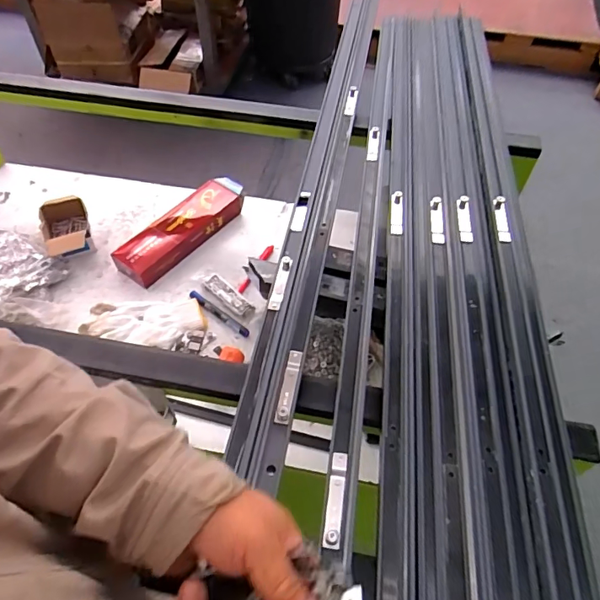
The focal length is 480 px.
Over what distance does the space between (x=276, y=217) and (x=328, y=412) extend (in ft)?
1.998

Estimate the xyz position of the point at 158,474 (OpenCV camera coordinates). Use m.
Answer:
(-0.091, 0.111, 0.303)

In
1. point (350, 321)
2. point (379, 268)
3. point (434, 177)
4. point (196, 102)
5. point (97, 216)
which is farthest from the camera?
point (97, 216)

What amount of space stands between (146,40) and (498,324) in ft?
8.094

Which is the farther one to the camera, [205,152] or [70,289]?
[205,152]

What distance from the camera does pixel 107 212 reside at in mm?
1073

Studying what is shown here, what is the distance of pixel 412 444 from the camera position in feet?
1.554

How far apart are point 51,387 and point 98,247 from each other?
2.496 feet

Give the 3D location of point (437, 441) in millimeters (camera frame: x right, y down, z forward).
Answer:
(135, 138, 465)

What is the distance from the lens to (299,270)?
62.6 centimetres

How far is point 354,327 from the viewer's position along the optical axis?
1.873 feet

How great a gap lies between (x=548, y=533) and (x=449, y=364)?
17.8cm

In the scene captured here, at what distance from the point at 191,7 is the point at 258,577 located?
2.692 m

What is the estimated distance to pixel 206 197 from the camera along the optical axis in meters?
1.039

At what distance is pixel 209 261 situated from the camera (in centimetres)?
99.0

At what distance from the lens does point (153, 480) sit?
0.301 metres

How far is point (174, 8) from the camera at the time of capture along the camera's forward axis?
8.021ft

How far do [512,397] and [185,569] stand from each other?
1.142 feet

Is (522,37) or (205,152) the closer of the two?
(205,152)

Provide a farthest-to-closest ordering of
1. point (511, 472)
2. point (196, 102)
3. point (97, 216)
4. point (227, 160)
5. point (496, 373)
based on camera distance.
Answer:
point (227, 160) > point (97, 216) > point (196, 102) > point (496, 373) > point (511, 472)

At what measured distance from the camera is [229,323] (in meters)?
0.890

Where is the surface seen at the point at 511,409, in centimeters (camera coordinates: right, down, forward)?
(21.2, 11.1, 47.8)
